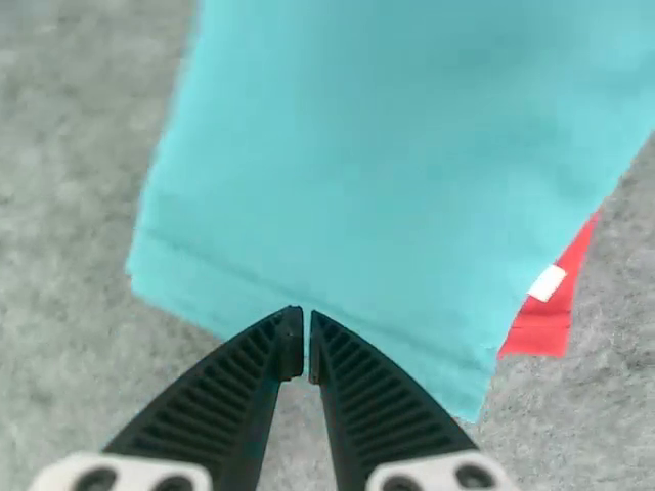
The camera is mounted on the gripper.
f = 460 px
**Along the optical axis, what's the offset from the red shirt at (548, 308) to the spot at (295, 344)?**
-6.7 cm

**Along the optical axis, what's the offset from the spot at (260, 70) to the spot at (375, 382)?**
-4.6 cm

